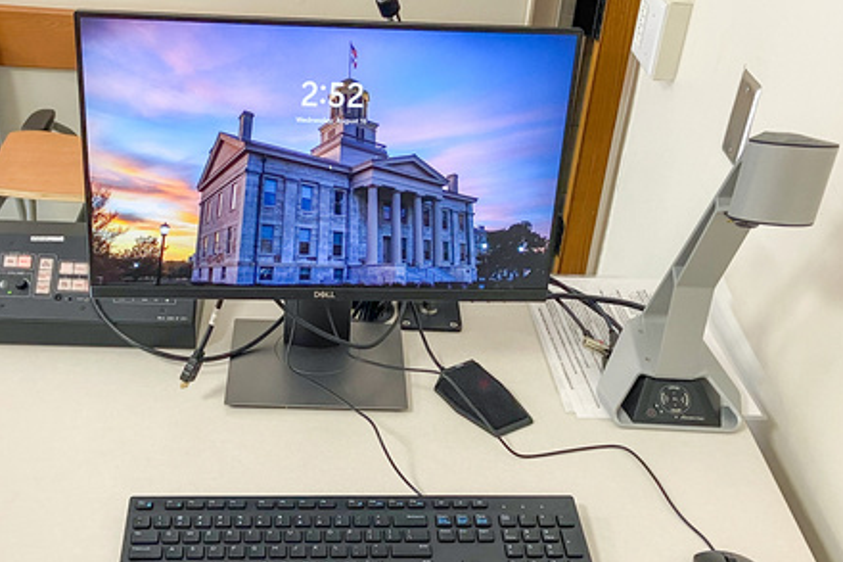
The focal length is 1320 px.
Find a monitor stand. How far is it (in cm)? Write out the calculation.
Pixel: (317, 363)
Edges: (232, 359), (403, 365)
Size in the image = sqrt((403 - 232)^2 + (365 - 359)^2) = 171 px
Actual size ≈ 18.9 cm
Distance from the camera = focal length * actual size / size in the image = 1320 * 18.9 / 171 = 145.9 cm
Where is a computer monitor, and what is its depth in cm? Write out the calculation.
Pixel: (322, 169)
Edges: (85, 165), (564, 169)
Size in the image = sqrt((564 - 85)^2 + (169 - 165)^2) = 479 px
Actual size ≈ 48.4 cm
Distance from the camera = focal length * actual size / size in the image = 1320 * 48.4 / 479 = 133.4 cm
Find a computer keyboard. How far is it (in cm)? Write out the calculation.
Pixel: (351, 549)
Edges: (125, 553), (585, 549)
Size in the image = sqrt((585 - 125)^2 + (553 - 549)^2) = 460 px
Actual size ≈ 42.8 cm
Distance from the camera = focal length * actual size / size in the image = 1320 * 42.8 / 460 = 122.8 cm
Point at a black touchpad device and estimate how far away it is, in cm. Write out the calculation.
Pixel: (481, 399)
Edges: (441, 371), (525, 426)
Size in the image = sqrt((525 - 441)^2 + (426 - 371)^2) = 100 px
Actual size ≈ 10.9 cm
Distance from the camera = focal length * actual size / size in the image = 1320 * 10.9 / 100 = 143.9 cm
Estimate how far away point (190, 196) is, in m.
1.344
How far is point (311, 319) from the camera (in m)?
1.495
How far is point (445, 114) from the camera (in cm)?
132.7
